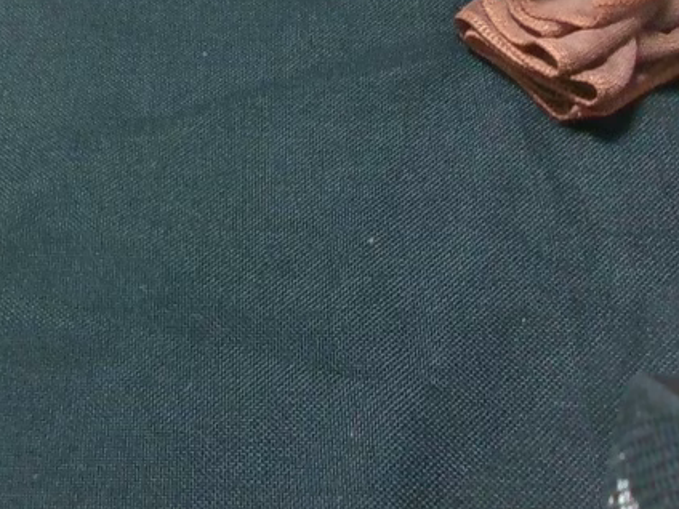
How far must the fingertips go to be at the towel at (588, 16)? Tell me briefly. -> From the end effector fingertips to the towel at (588, 16) it is 13.7 in.
